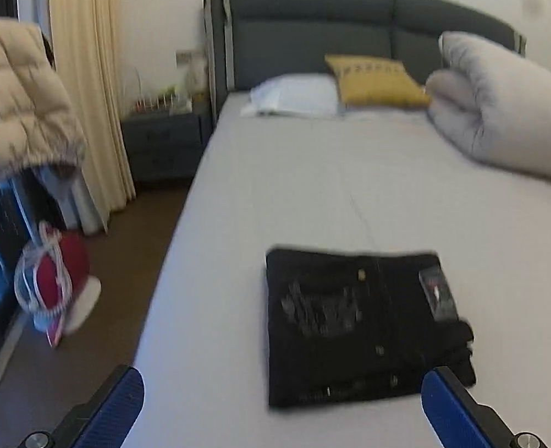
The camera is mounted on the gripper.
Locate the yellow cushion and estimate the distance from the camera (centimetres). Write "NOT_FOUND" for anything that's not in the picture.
(x=375, y=80), 126.6 cm
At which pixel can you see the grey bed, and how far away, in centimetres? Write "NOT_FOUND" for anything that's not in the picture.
(x=539, y=335), 41.5 cm
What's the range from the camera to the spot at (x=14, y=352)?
Estimated at 110.5 cm.
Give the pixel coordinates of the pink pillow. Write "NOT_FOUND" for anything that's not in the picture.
NOT_FOUND
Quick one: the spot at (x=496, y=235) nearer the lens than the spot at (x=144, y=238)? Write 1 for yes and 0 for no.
1
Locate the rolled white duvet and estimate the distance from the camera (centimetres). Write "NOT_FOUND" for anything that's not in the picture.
(x=518, y=110), 82.5 cm
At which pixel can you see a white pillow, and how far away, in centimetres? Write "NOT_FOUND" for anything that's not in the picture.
(x=292, y=93), 135.7 cm
